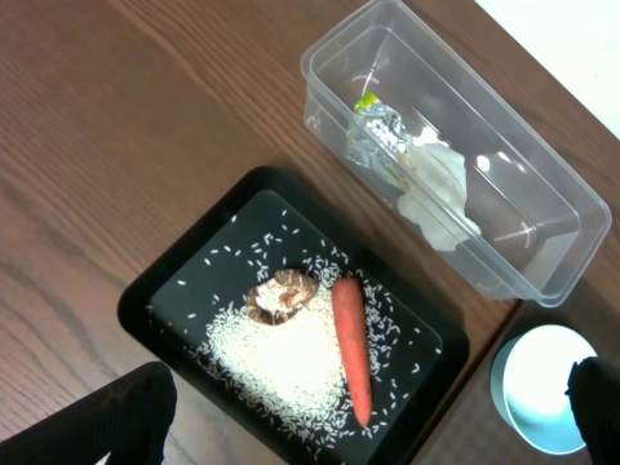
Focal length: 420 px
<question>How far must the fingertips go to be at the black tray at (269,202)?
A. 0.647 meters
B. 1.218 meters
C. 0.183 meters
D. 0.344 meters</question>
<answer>D</answer>
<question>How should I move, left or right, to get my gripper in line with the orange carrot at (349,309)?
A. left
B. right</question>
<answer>A</answer>
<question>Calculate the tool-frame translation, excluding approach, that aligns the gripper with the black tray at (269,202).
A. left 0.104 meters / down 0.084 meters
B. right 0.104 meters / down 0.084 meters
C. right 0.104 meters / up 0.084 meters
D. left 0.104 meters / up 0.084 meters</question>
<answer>A</answer>
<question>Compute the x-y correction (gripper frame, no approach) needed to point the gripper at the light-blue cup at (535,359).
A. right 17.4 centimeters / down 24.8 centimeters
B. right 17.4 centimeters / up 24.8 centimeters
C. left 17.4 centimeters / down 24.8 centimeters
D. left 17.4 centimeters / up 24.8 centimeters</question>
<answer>A</answer>
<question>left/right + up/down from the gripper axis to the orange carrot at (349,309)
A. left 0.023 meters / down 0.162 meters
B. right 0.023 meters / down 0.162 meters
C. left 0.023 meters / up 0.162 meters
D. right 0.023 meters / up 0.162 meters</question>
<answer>A</answer>
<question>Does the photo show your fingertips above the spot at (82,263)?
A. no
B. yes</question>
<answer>A</answer>
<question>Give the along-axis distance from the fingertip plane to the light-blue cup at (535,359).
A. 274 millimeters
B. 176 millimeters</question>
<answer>A</answer>
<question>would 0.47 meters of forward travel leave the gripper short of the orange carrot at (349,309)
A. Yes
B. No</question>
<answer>B</answer>
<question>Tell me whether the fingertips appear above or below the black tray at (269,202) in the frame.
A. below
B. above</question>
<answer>A</answer>
